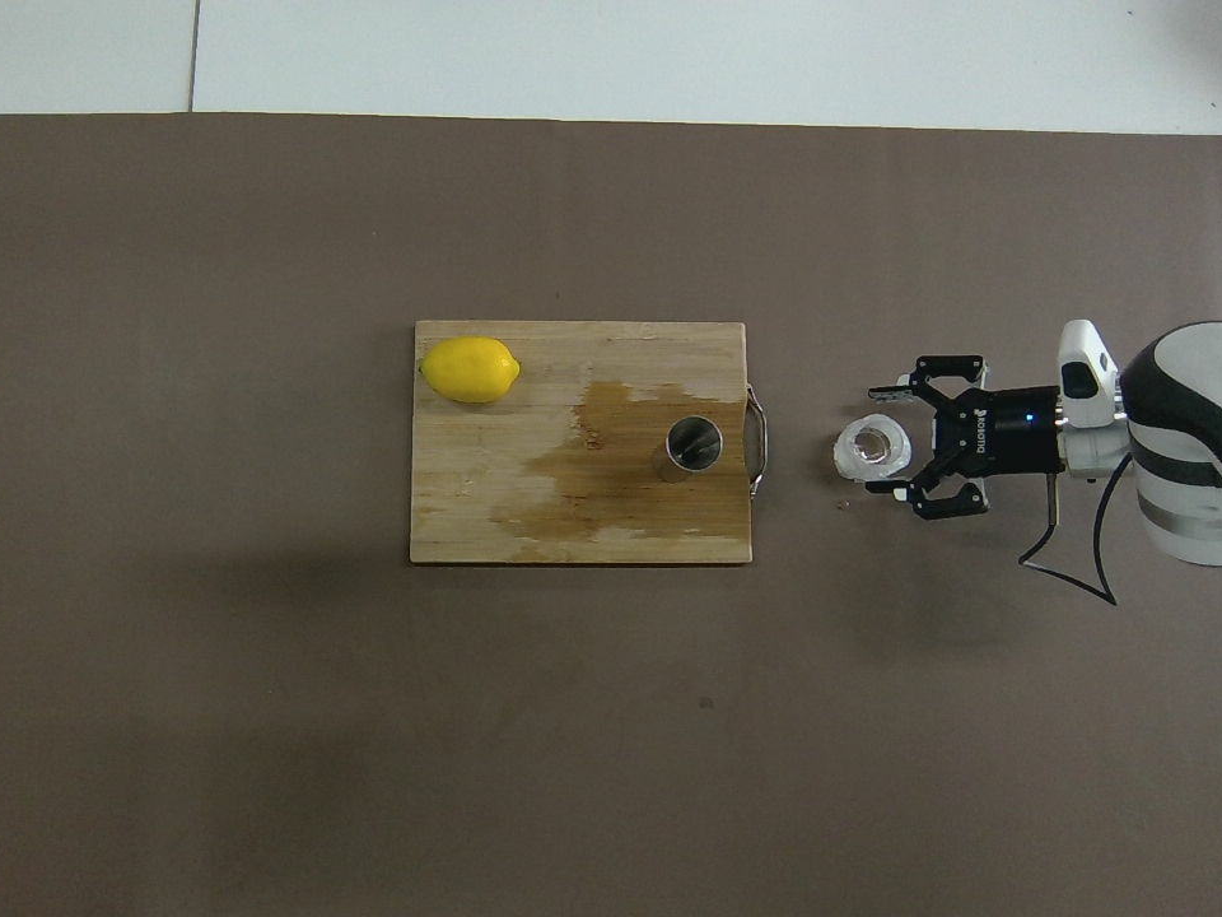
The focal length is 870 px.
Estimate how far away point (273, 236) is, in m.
0.91
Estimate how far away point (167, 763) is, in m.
0.82
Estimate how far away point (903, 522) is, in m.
0.88
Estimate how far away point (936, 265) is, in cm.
91.3
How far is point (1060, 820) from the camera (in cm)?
84.1
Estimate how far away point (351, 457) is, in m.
0.88
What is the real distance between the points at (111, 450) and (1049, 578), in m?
0.94
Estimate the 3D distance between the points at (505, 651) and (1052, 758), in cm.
54.2
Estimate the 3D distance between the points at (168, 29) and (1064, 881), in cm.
125.3
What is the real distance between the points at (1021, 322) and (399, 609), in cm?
69.9
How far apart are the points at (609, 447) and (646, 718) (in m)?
0.27
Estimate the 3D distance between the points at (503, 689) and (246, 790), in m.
0.26
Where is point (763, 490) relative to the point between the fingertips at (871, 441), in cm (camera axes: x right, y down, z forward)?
-10.0, 4.9, 2.3
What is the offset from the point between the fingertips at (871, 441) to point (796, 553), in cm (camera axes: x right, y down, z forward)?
-6.9, 11.1, 1.6
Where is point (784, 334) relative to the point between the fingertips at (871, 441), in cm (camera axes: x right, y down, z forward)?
-7.3, -11.1, 4.5
